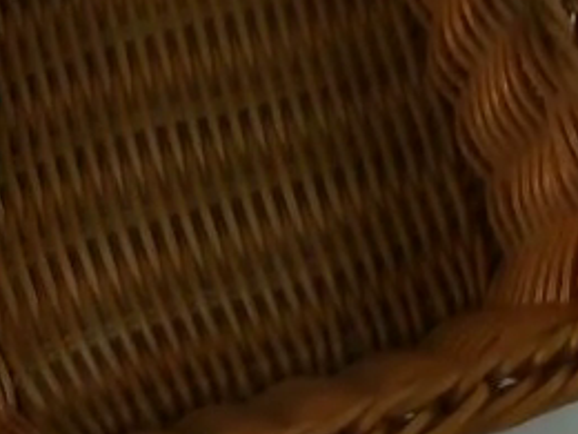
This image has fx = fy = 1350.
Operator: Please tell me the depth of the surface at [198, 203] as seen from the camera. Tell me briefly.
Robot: Maybe 353 mm.
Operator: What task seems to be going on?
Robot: Unclear; perhaps looking into or reaching for a container
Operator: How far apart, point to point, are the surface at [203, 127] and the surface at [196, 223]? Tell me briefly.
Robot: The distance is about 26 mm.
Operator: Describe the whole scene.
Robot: The camera looks closely down into a brown wicker basket that fills nearly the whole view. Its woven floor is dark and appears empty, while the curved side and braided rim catch more light. A small patch of pale surface shows at the bottom right corner.
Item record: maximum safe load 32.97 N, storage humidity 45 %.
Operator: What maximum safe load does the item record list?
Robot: The listed maximum safe load is 32.97 N.
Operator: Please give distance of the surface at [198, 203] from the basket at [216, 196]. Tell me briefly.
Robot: That's roughly 5 mm.
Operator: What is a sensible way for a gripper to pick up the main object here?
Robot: Grip the rim gently
